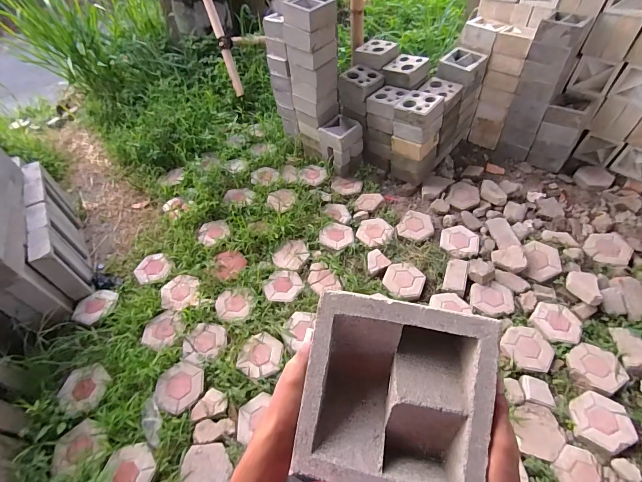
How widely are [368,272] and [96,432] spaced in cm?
134.6

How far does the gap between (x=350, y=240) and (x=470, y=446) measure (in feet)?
5.276

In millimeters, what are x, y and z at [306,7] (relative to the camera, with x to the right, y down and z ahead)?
(-73, -1178, 1700)

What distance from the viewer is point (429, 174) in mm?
2162

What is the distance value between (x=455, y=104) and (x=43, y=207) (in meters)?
2.262

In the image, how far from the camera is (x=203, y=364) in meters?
1.501

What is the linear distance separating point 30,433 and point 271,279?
1096mm

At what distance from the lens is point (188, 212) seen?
2.035m

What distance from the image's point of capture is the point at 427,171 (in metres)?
2.139

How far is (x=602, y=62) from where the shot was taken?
184.7 cm

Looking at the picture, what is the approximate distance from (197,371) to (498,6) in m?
2.573

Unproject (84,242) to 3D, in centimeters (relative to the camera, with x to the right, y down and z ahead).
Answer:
(-142.0, 0.7, 203.1)

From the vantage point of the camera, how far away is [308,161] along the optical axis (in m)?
2.390

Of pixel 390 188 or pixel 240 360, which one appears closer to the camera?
pixel 240 360

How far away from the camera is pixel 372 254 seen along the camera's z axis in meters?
1.871

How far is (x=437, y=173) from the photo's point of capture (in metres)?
2.172

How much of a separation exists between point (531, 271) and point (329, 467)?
175.0 cm

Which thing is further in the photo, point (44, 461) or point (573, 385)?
point (573, 385)

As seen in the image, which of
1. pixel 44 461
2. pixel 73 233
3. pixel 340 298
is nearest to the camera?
pixel 340 298

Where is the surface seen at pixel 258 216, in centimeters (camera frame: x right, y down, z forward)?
(-37.3, -15.0, 202.8)

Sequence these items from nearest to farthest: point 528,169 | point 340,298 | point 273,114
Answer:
point 340,298, point 528,169, point 273,114

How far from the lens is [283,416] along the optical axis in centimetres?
38.6

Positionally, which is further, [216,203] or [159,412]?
[216,203]
